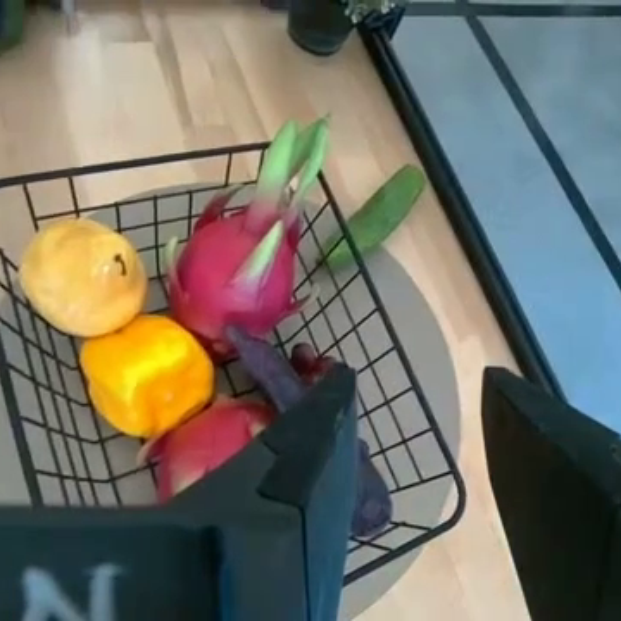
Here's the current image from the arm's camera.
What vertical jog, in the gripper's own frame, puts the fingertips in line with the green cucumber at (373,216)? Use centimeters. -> You'd move 5 cm down.
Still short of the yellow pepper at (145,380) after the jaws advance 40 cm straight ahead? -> Nope
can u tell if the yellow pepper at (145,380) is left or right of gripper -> Hmm, left.
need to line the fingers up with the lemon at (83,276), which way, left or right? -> Left!
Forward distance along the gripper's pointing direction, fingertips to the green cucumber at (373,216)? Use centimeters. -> About 43 cm.
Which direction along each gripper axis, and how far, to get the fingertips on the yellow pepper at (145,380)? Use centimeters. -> It's 14 cm left, 11 cm down and 22 cm forward.
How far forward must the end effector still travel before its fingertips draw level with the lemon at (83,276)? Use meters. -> Still 0.23 m.
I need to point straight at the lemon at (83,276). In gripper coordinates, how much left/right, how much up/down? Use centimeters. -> The alignment correction needed for the lemon at (83,276) in the tool frame is 18 cm left and 5 cm down.
